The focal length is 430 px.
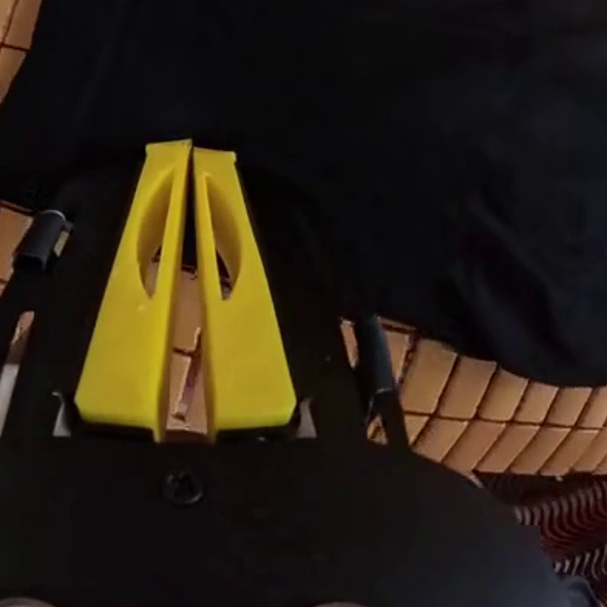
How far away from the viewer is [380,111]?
0.564 ft

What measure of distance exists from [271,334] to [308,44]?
5.55 inches

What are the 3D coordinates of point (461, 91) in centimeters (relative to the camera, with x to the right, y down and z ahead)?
(7.4, -8.7, 17.3)

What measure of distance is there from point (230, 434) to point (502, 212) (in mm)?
170

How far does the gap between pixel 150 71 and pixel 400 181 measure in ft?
0.40

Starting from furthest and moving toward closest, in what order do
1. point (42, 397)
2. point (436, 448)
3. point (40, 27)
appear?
point (436, 448) > point (40, 27) > point (42, 397)

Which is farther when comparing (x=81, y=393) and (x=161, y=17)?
(x=161, y=17)

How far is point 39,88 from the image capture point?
160mm

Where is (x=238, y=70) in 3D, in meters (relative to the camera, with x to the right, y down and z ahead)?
(-0.025, -0.098, 0.164)

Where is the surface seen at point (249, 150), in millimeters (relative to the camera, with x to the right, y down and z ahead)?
(-22, -64, 176)

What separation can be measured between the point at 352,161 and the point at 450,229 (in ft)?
0.18

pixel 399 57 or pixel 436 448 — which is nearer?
pixel 399 57

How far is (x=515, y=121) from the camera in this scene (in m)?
0.18

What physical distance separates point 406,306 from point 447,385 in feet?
0.18

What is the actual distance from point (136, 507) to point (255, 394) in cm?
2.6

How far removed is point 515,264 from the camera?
0.20 m

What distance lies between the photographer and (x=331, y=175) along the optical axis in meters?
0.18

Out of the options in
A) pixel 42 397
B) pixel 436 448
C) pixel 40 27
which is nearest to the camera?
pixel 42 397

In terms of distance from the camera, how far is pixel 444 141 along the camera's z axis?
178mm

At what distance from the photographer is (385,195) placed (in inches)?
7.27

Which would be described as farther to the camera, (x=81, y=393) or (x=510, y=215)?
(x=510, y=215)

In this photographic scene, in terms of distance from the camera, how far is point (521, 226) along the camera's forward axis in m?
0.19

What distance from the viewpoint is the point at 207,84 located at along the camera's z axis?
0.17 m
